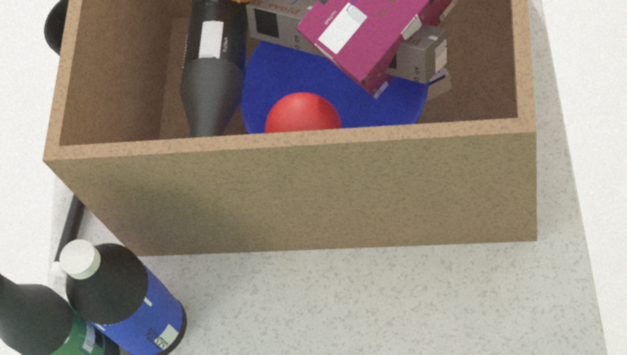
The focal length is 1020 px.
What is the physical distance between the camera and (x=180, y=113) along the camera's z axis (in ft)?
3.615

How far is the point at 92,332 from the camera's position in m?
0.935

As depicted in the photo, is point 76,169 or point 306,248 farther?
point 306,248

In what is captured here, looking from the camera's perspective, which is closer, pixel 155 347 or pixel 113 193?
pixel 113 193

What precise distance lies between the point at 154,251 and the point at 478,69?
0.378 m

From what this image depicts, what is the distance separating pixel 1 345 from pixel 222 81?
988 mm

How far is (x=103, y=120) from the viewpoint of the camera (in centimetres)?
94.7

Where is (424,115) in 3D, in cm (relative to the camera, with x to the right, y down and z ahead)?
(11.3, -6.3, 104.2)

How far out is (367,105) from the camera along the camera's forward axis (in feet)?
3.356

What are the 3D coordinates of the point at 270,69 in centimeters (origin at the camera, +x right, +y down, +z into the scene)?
(-4.4, -10.8, 103.2)

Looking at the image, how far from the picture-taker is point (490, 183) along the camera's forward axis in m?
0.855

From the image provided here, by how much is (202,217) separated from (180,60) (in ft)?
0.839

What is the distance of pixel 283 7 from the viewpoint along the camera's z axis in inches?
38.15

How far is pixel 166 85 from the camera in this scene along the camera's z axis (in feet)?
3.678

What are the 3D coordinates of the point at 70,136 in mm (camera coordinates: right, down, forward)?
(-207, -35, 874)

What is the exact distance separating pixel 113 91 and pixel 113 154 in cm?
15.4

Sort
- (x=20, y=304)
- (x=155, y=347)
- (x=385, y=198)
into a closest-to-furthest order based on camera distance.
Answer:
(x=20, y=304), (x=385, y=198), (x=155, y=347)

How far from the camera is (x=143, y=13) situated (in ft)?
3.500

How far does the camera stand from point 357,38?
0.883m

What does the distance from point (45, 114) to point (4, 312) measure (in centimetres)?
117.2

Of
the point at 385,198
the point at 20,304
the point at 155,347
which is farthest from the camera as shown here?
the point at 155,347

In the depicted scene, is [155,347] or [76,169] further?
[155,347]

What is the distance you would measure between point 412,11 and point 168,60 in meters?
0.358
